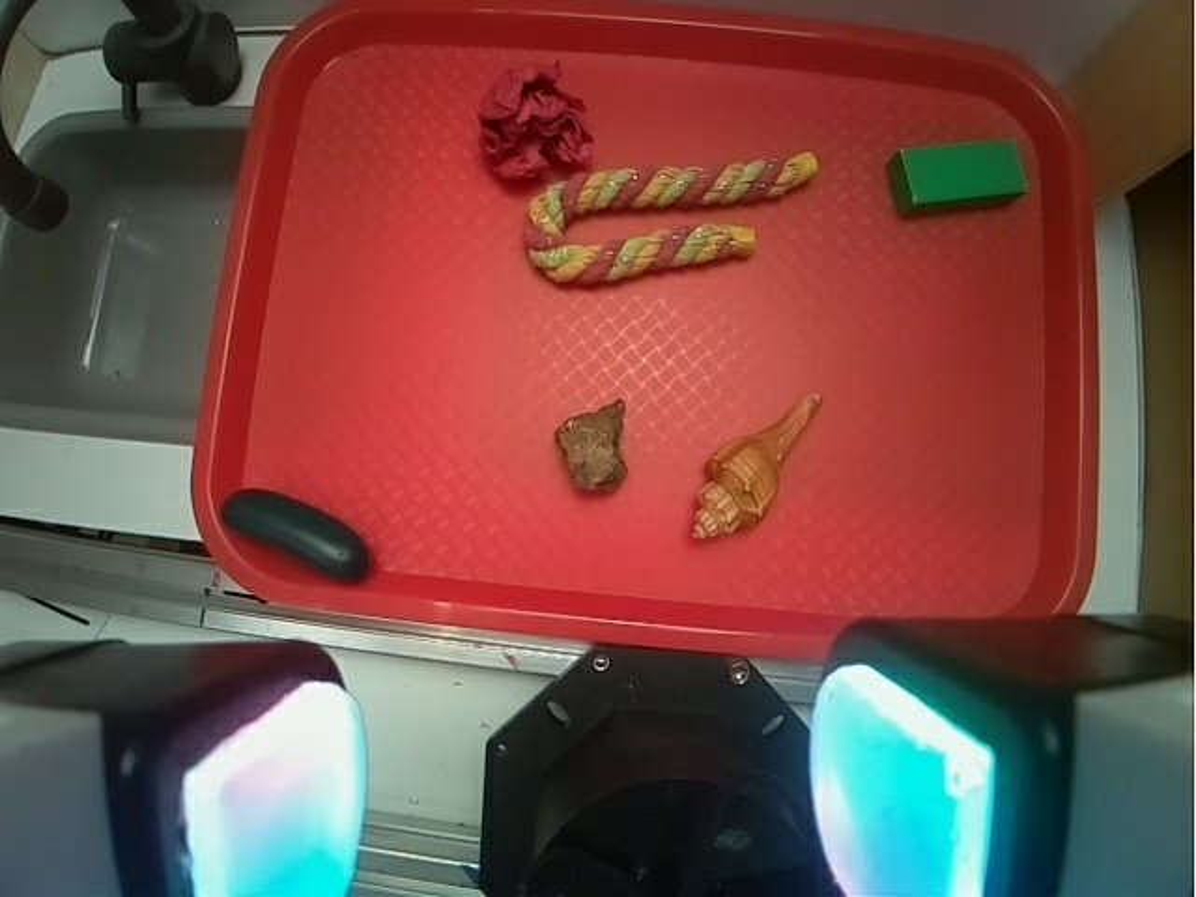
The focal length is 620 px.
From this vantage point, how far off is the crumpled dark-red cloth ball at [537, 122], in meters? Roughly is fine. Around 0.28 meters
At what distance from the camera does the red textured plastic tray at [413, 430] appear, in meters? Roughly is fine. Around 0.28 meters
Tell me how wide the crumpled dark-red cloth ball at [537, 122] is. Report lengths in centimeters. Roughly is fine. Around 5 centimeters
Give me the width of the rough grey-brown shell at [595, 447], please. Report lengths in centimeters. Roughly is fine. Around 3 centimeters
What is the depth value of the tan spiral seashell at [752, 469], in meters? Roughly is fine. Around 0.26 meters
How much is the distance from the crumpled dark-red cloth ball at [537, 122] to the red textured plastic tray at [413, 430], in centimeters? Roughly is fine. Around 15 centimeters
